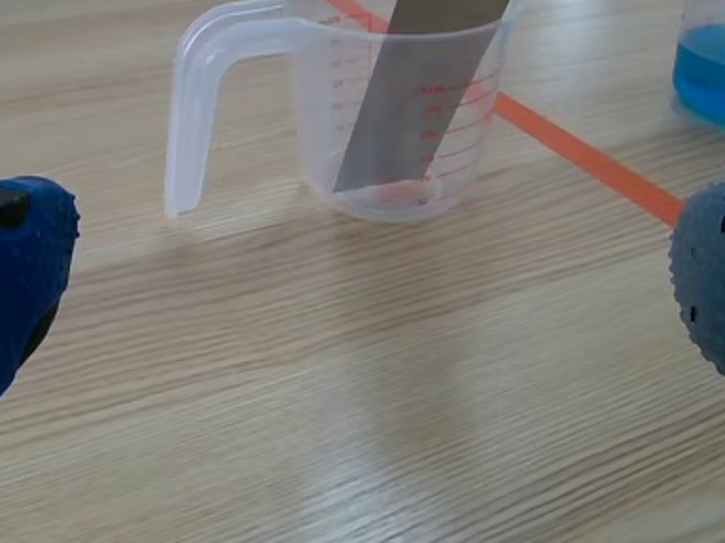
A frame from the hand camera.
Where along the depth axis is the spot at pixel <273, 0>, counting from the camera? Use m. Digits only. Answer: 0.276
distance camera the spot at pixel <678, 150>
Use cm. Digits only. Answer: 37.7
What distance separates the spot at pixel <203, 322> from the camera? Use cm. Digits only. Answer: 26.1
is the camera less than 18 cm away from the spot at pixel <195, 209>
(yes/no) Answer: No
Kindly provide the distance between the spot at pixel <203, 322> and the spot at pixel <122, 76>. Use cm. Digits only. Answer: 23.8
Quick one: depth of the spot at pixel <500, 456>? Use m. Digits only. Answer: 0.220
